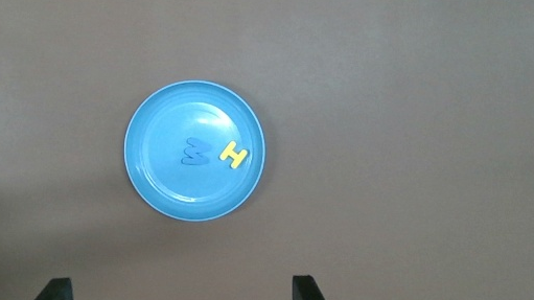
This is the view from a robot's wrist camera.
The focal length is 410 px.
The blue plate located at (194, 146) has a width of 19.7cm.
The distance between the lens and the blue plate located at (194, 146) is 58.2cm.
